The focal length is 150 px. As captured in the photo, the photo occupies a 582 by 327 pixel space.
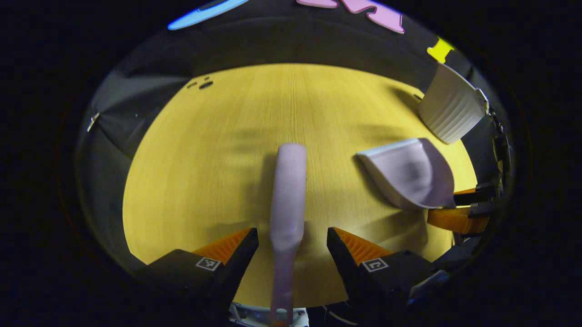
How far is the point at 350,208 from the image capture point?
20.7cm

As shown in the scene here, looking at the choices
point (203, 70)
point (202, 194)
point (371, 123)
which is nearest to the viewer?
point (202, 194)

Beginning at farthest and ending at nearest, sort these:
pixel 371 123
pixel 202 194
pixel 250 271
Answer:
pixel 371 123 > pixel 202 194 > pixel 250 271

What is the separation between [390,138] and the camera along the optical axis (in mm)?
276

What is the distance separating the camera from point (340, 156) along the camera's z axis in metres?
0.252

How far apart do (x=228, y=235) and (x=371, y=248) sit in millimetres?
193

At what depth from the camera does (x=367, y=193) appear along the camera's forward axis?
21.8 centimetres

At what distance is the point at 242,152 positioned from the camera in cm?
25.7

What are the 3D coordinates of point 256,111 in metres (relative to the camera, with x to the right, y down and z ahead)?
(-0.082, -0.147, 0.313)

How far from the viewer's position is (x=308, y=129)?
28.4 centimetres

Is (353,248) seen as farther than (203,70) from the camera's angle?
No

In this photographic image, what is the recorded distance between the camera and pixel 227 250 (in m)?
0.087

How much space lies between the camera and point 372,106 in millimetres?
332

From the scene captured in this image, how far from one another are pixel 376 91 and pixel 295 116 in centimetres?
35.6

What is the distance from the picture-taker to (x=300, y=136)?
274mm

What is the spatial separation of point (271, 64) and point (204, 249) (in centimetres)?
68.4

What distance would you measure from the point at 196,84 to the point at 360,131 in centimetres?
66.0

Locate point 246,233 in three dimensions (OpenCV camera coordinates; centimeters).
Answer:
(-4.3, 7.4, 12.3)

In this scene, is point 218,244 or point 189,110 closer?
point 218,244

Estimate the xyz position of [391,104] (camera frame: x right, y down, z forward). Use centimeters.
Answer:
(32.9, -23.1, 34.8)

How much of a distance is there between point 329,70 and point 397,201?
22.32 inches

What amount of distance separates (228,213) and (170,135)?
302 mm

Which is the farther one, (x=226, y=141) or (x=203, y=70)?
(x=203, y=70)
